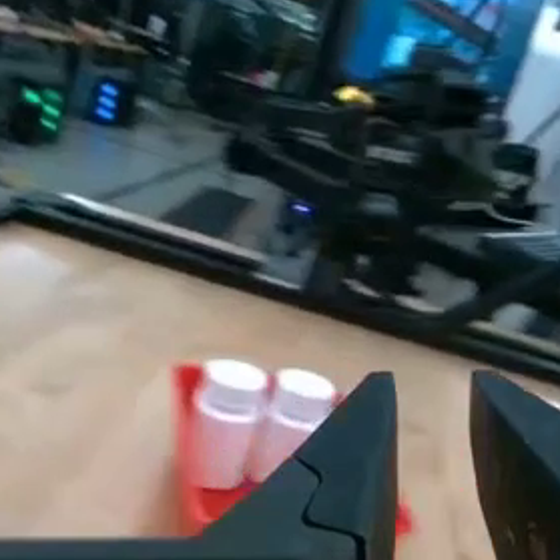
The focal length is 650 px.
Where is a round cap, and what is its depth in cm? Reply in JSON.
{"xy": [304, 390], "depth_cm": 39.4}
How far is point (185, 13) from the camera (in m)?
4.286
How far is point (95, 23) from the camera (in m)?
4.087
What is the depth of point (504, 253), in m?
1.004
